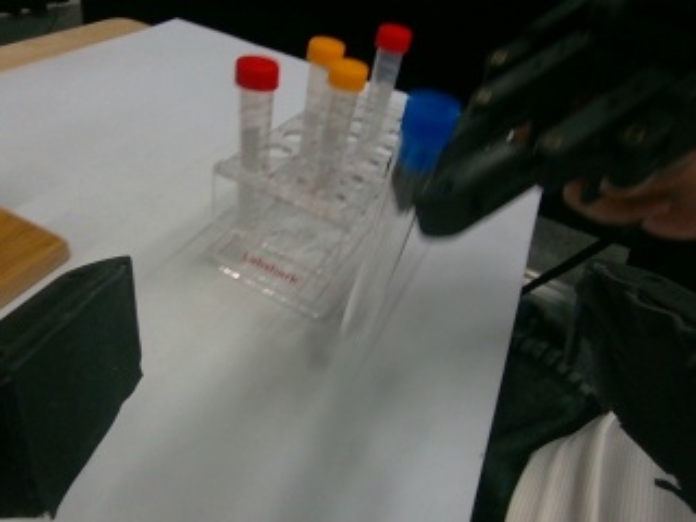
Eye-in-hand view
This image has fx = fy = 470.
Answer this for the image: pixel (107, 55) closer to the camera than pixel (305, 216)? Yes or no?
No.
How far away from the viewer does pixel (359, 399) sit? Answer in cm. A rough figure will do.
The depth is 24 cm.
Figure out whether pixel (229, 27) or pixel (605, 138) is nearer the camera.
Pixel (605, 138) is closer to the camera.
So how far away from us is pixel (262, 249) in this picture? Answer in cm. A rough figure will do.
Around 27 cm.
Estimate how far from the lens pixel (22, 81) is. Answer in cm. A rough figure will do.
I'd say 41 cm.
